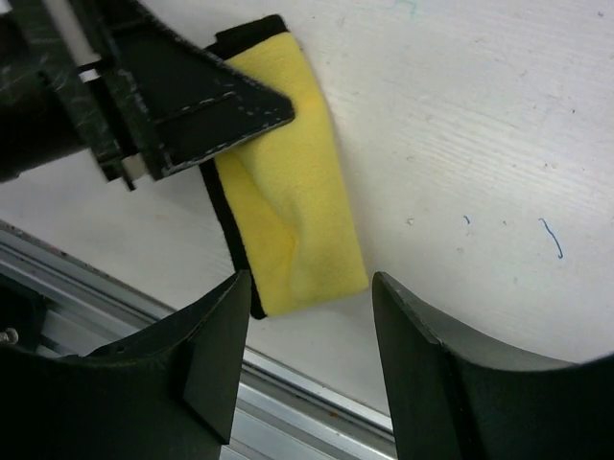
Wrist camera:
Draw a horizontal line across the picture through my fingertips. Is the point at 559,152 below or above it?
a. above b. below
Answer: a. above
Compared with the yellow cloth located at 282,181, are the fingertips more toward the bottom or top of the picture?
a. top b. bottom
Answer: b. bottom
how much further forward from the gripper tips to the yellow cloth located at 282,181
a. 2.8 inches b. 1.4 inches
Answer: a. 2.8 inches
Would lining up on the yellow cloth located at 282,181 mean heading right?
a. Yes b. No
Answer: b. No
